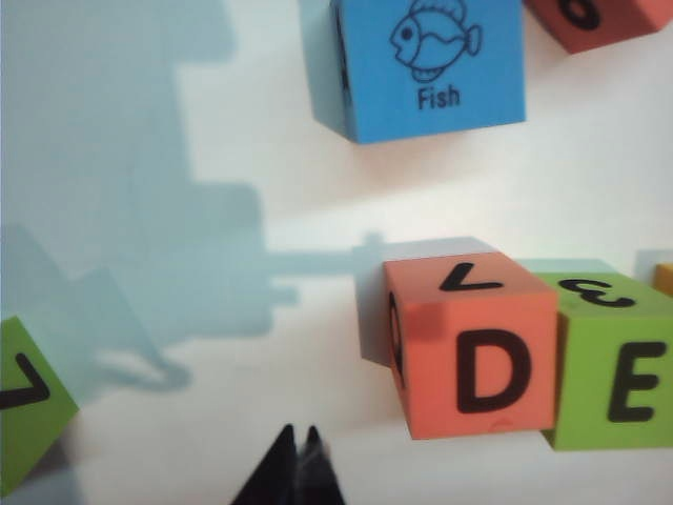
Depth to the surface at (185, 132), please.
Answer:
approximately 18.4 cm
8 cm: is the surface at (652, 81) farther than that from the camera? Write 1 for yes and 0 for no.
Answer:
1
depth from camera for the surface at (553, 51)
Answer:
approximately 18.5 cm
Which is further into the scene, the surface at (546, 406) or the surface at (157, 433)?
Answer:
the surface at (157, 433)
